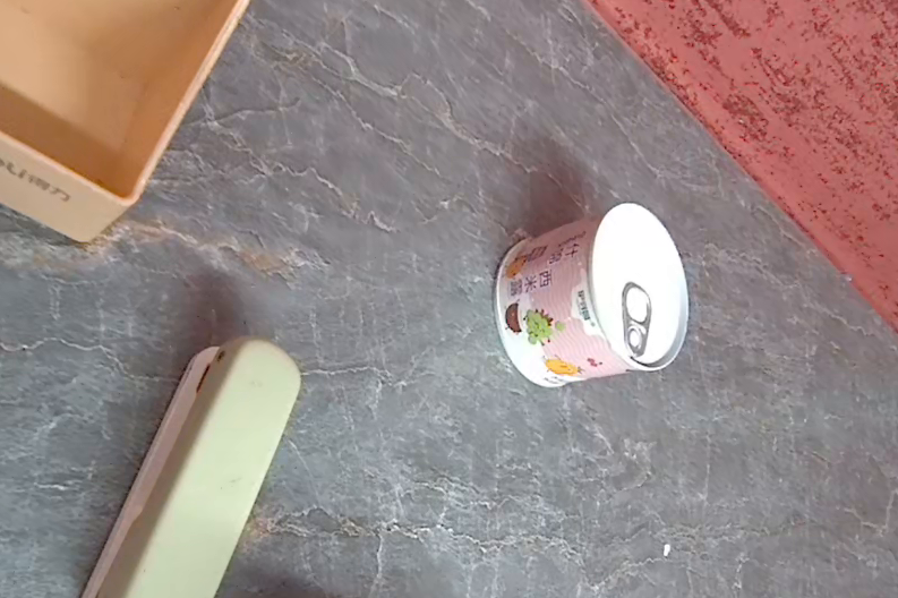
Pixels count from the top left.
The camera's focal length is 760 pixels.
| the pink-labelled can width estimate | 0.095 m |
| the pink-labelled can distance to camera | 0.342 m |
